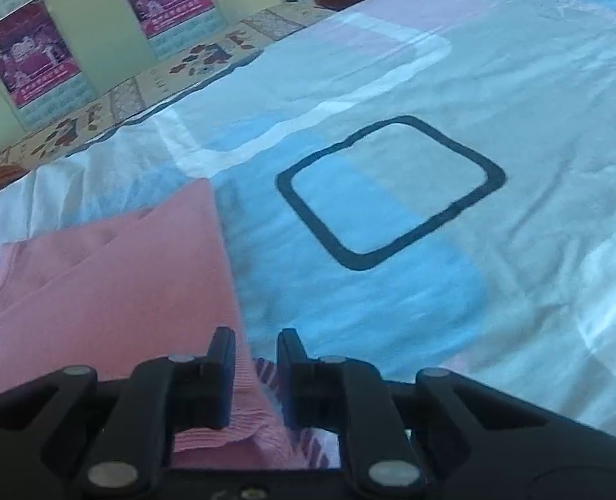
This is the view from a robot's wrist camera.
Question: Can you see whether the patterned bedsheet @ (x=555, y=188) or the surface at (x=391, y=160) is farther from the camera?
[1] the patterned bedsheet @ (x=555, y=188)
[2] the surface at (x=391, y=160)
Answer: [2]

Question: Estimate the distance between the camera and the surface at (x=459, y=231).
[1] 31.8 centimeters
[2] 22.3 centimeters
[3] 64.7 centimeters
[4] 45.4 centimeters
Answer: [2]

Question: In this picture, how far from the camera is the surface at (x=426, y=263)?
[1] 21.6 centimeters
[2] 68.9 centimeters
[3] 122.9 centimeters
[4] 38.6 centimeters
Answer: [1]

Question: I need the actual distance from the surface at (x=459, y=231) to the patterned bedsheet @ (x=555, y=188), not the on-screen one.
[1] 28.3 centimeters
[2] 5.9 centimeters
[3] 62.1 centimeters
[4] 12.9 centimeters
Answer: [2]

